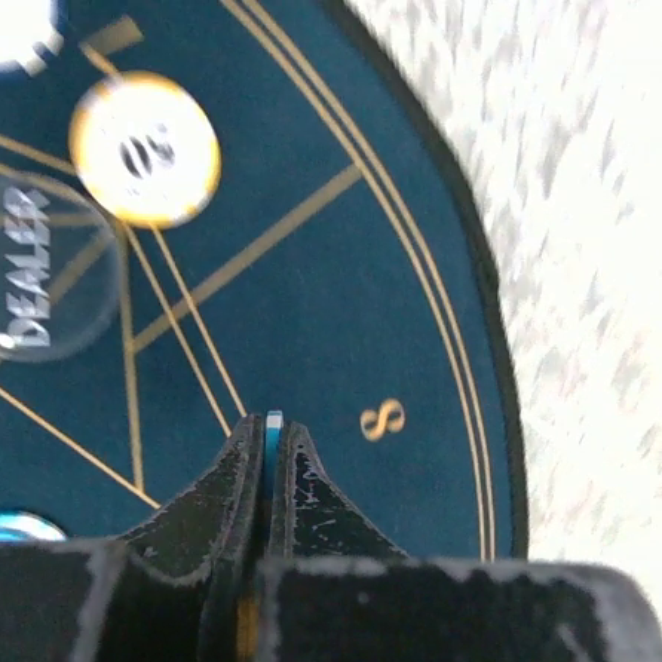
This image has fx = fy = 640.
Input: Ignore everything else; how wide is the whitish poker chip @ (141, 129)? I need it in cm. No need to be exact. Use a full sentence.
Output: A grasp on the whitish poker chip @ (141, 129) requires a jaw opening of about 4 centimeters.
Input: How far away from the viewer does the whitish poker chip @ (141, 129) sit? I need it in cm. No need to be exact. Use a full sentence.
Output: Looking through the camera, the whitish poker chip @ (141, 129) is about 18 centimeters away.
